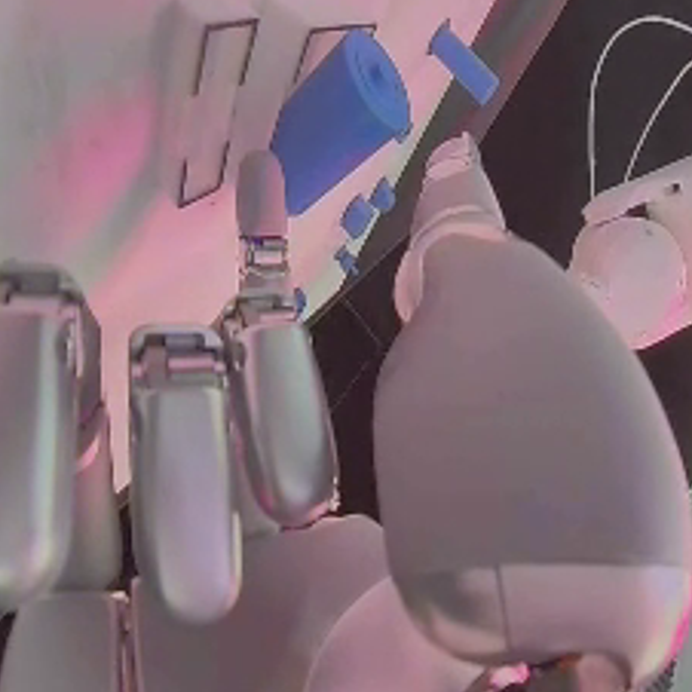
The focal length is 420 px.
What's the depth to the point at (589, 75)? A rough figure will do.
Roughly 0.54 m from the viewpoint.

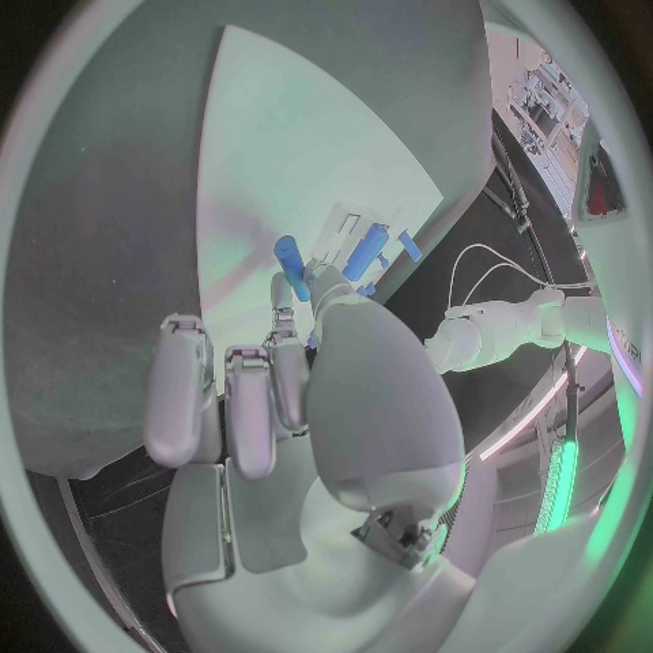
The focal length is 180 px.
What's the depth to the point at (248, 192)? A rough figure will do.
Roughly 0.09 m from the viewpoint.

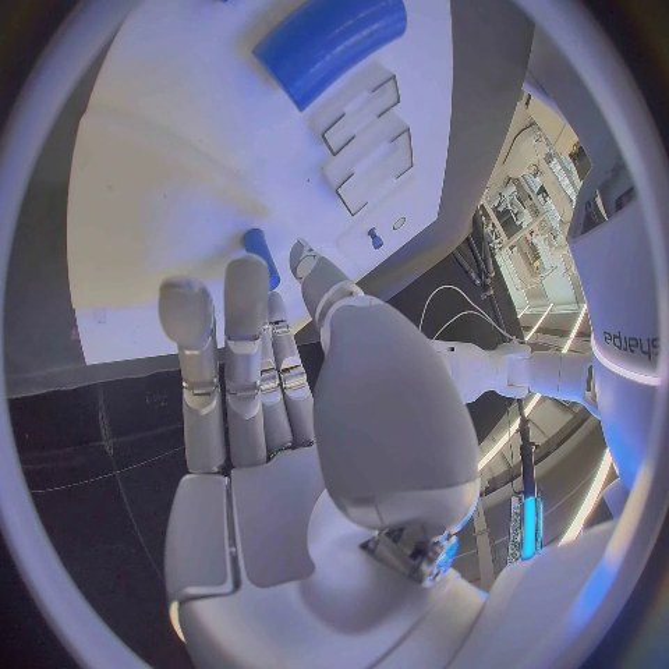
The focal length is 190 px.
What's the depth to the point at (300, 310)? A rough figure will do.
Roughly 0.33 m from the viewpoint.

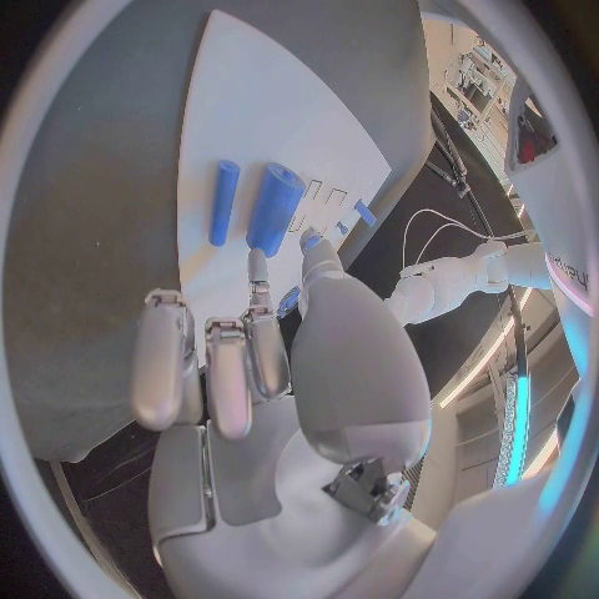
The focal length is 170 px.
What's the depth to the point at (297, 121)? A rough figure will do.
Roughly 0.10 m from the viewpoint.

